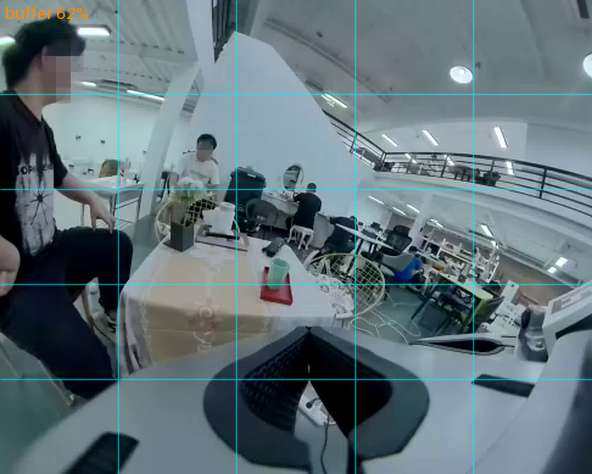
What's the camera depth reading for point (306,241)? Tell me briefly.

About 3.54 meters from the camera.

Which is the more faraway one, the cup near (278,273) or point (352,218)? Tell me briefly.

Point (352,218), by depth.

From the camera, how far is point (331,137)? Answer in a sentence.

It's 3.85 meters away.

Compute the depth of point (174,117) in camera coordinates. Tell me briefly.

Roughly 1.99 meters from the viewpoint.

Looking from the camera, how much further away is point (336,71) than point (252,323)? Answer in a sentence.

Point (336,71) sits 3.05 meters further back.

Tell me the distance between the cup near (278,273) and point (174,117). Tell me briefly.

About 2.74 meters, straight-line.

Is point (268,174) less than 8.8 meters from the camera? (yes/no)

Yes

